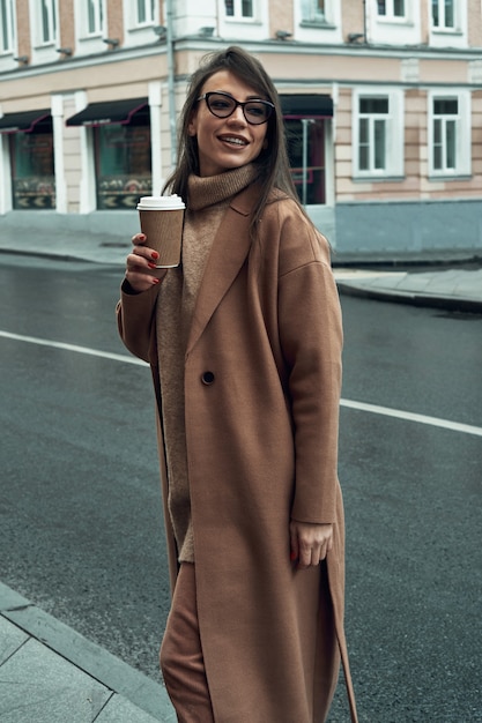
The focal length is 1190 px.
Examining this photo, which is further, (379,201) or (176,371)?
(379,201)

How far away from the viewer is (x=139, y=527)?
5.86 m

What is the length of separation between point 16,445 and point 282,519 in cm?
513

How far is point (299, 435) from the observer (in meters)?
2.72

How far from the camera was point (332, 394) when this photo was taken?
8.93ft

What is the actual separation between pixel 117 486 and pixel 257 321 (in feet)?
13.1

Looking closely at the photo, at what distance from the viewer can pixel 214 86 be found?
2885 mm

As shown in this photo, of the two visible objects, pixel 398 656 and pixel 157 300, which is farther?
pixel 398 656

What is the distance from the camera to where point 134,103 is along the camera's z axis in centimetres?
2659

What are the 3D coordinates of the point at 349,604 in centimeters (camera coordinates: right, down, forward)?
(43, 97, 477)

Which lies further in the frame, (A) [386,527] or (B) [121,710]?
(A) [386,527]

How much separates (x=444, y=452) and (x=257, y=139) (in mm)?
4732

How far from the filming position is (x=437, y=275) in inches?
764

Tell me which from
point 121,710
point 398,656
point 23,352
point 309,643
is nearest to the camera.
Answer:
point 309,643

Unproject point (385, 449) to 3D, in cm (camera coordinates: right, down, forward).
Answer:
(90, 55, 743)

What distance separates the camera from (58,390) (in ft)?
31.1

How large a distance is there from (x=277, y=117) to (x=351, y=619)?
237cm

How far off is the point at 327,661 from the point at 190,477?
0.58m

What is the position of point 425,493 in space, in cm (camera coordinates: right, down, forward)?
(98, 70, 635)

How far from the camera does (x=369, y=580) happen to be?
503 centimetres

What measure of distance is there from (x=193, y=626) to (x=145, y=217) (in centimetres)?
94

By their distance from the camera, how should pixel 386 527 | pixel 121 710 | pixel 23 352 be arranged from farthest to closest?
pixel 23 352 → pixel 386 527 → pixel 121 710

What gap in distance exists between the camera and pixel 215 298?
2.75m
